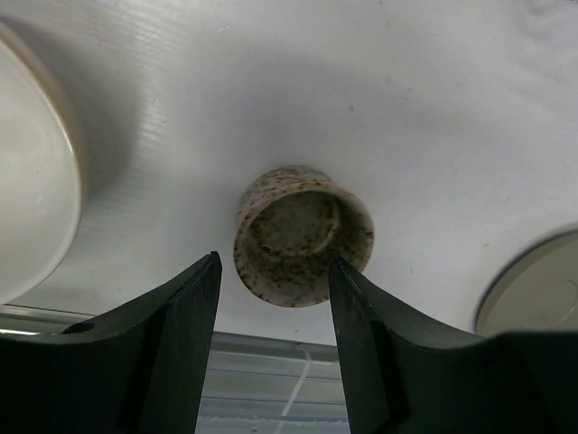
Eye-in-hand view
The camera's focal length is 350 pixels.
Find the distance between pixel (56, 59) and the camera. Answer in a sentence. Pixel (56, 59) sits 15.5 cm from the camera.
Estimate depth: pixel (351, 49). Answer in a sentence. Seen from the camera, pixel (351, 49) lies at a depth of 17.8 cm.
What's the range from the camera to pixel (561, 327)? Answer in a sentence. In camera coordinates, pixel (561, 327) has a depth of 30.9 cm.
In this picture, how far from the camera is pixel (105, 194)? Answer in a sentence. The camera is separated from pixel (105, 194) by 18.7 cm.
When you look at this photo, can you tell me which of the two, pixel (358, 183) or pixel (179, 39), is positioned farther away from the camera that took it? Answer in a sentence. In this photo, of pixel (358, 183) and pixel (179, 39), the more distant one is pixel (358, 183).
